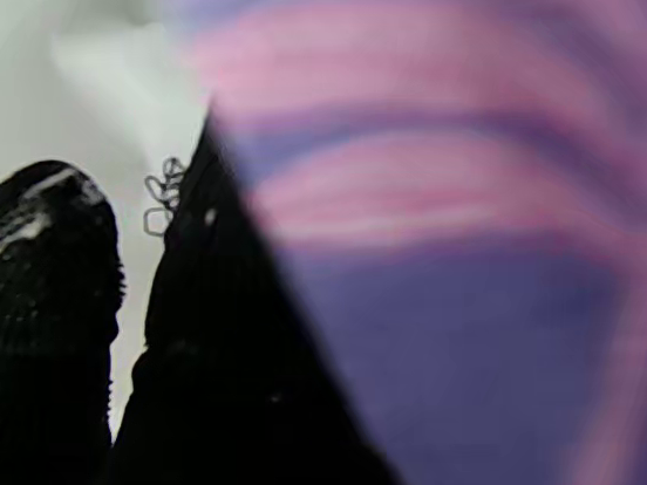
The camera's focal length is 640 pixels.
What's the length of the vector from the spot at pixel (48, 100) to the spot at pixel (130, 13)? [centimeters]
About 13.4 cm
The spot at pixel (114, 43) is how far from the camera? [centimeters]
About 68.4 cm
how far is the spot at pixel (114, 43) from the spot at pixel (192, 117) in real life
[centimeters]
About 14.1 cm
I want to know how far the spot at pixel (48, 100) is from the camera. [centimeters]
About 64.4 cm
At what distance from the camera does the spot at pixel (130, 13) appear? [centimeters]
About 68.3 cm
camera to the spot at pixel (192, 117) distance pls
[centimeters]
About 79.2 cm
